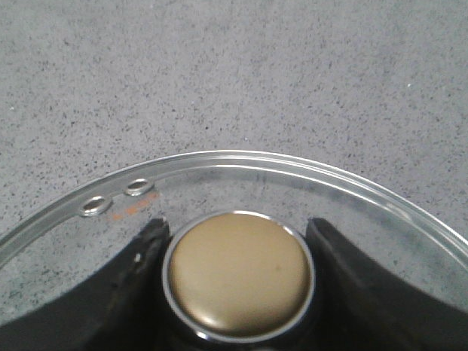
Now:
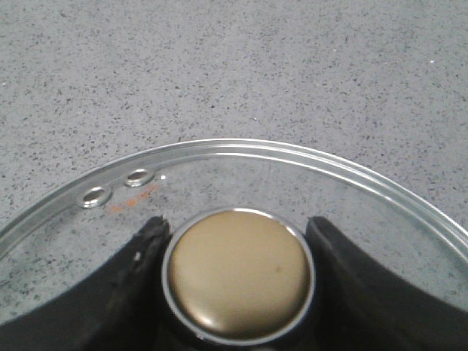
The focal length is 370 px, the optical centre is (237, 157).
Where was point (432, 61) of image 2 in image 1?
[408, 84]
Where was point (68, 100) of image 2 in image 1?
[72, 123]
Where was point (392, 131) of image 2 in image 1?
[371, 149]
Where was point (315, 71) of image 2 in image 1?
[301, 94]
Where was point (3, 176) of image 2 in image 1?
[12, 194]
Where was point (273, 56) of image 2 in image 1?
[263, 80]
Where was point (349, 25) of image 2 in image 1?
[332, 52]
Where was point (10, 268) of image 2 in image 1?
[21, 280]
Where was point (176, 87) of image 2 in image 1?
[173, 110]
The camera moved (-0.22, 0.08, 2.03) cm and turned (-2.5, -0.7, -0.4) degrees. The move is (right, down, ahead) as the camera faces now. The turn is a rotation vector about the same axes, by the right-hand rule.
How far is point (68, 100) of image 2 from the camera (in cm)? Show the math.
Match in image 1: (72, 123)
Lens distortion: small
Without the rotation = (72, 123) rotated by (2.5, 0.7, 0.4) degrees = (77, 106)
Disparity in x = 77 - 68 = 9 px, too small to triangulate
Depth by eye: about 26.2 cm
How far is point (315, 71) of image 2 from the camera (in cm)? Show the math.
Match in image 1: (301, 94)
Lens distortion: small
Without the rotation = (301, 94) rotated by (2.5, 0.7, 0.4) degrees = (307, 78)
Disparity in x = 307 - 315 = -8 px, too small to triangulate
Depth by eye: about 28.6 cm
